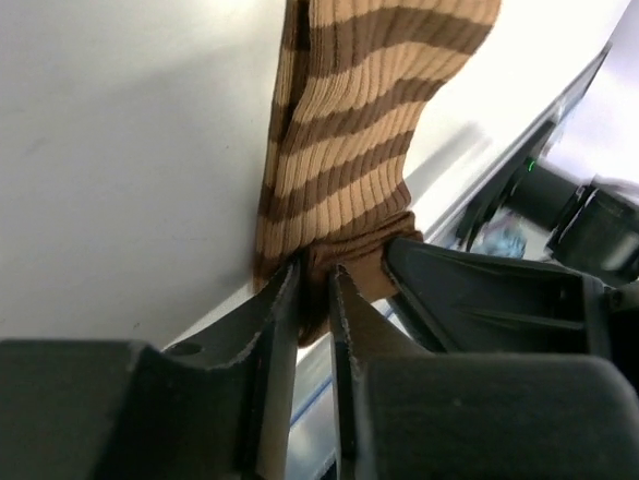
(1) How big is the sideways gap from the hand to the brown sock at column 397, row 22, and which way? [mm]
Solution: Looks like 23 mm to the right.
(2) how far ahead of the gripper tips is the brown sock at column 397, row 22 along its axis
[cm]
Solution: Still 3 cm.
